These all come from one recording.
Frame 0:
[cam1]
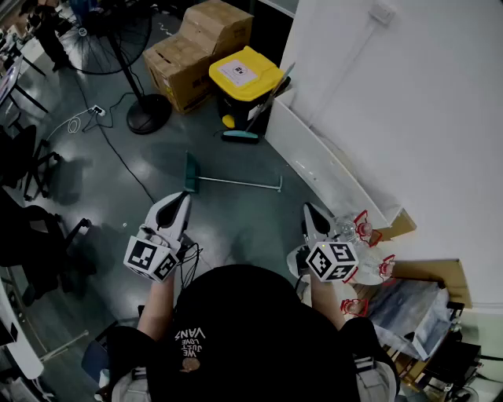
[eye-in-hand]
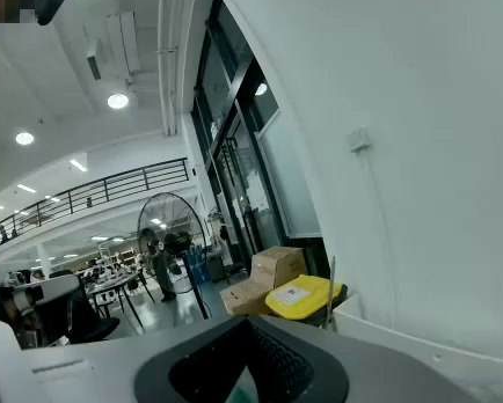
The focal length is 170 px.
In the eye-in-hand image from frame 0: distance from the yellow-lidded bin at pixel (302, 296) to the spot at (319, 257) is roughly one hundred eleven centimetres
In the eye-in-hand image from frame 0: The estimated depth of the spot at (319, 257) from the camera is one hundred eighty-two centimetres.
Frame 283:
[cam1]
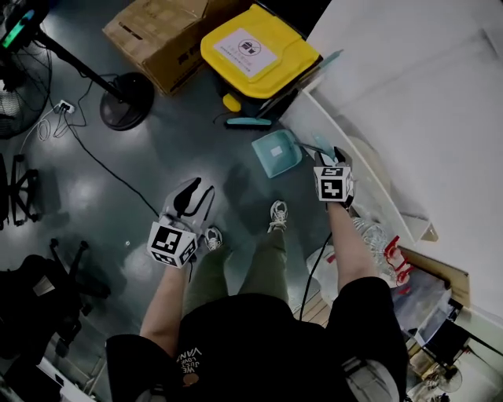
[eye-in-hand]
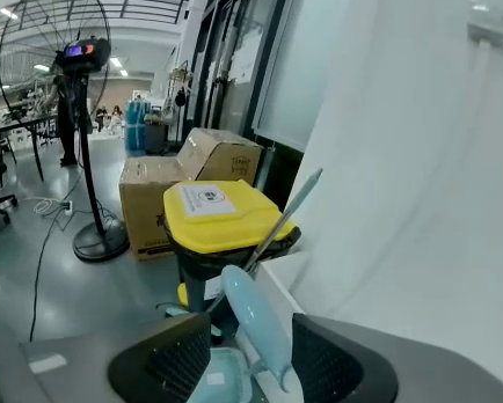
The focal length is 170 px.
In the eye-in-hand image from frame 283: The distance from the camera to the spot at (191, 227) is forty-three centimetres.
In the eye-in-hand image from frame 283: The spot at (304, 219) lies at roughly fifty-six centimetres from the camera.
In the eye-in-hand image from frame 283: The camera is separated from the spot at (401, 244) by thirty-two centimetres.
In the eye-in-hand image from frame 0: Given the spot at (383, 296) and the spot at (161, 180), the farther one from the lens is the spot at (161, 180).
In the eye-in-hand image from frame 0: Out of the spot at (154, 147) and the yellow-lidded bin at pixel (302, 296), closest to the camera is the yellow-lidded bin at pixel (302, 296).
